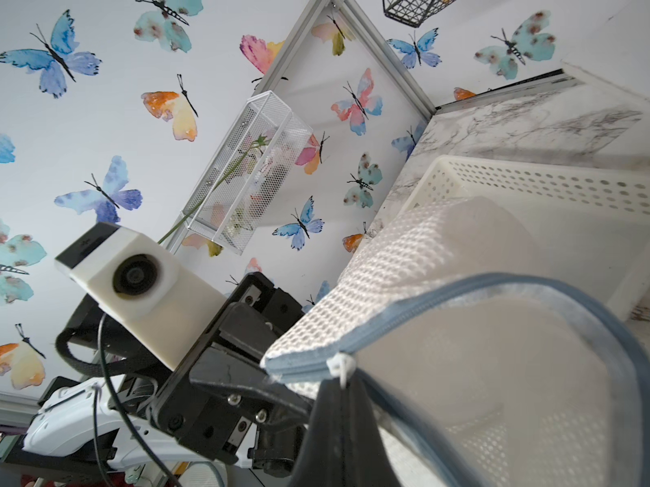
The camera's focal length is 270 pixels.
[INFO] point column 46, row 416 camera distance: 32.1 cm
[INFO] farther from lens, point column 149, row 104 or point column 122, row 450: point column 149, row 104
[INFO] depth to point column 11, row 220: 52.3 cm
